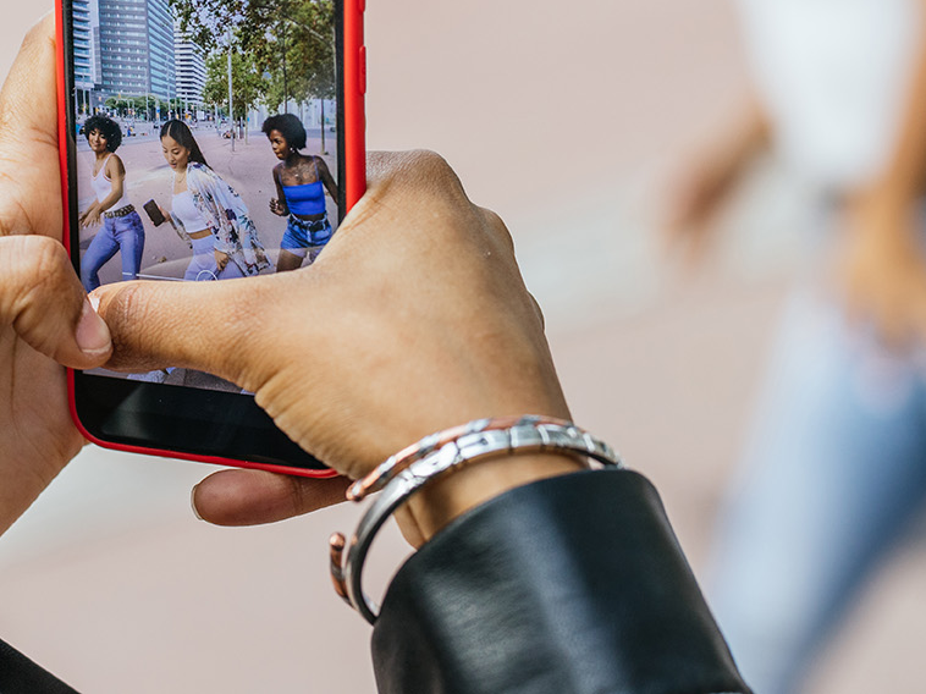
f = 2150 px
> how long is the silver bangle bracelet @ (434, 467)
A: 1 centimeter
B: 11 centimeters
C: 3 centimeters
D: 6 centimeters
D
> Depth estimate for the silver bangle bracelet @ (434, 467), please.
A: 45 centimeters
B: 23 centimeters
A
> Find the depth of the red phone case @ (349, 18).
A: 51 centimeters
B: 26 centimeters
A
